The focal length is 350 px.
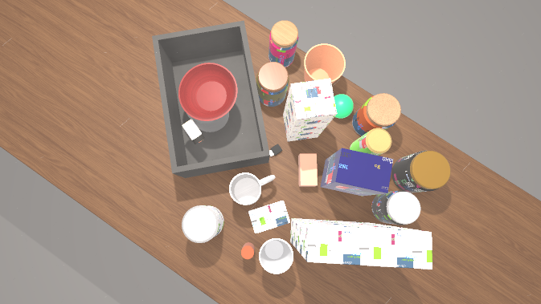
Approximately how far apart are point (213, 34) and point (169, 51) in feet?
0.388

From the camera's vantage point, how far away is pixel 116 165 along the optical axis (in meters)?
0.806

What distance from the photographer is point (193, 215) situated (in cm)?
68.6

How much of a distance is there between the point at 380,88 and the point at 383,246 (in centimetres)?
125.3

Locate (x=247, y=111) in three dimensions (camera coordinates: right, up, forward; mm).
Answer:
(-55, 99, 834)

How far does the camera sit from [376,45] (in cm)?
166.4

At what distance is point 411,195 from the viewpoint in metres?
0.710

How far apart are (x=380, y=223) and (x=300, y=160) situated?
0.783 ft

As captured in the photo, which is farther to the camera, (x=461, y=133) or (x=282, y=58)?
(x=461, y=133)

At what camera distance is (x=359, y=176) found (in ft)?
2.136

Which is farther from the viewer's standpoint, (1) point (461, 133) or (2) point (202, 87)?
(1) point (461, 133)

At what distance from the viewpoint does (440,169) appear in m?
0.715

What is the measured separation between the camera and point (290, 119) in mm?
703

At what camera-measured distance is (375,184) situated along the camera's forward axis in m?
0.650

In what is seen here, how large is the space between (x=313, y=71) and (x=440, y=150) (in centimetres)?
35.9

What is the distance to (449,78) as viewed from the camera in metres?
1.649

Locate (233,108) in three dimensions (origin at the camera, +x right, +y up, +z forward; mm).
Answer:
(-90, 105, 833)

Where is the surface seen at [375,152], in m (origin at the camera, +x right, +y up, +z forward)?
(0.209, -0.002, 0.697)

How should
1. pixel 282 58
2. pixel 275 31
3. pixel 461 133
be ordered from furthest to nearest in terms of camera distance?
pixel 461 133, pixel 282 58, pixel 275 31

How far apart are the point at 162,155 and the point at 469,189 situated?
72.7cm

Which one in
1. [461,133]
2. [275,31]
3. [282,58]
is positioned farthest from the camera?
[461,133]

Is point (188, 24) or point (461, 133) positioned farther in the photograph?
point (461, 133)

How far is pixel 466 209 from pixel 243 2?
4.456 feet
